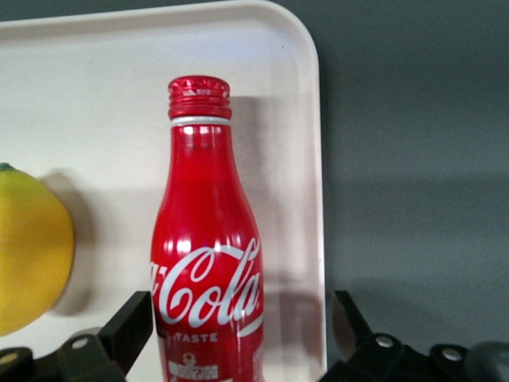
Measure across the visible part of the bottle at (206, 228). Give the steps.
Real size ≈ 4.5 cm
Edges: (153, 231), (257, 227)
Apparent size = √((257 - 153)² + (231 - 227)²) = 104 px
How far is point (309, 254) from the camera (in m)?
0.17
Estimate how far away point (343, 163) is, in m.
0.17
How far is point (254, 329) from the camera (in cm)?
13.3
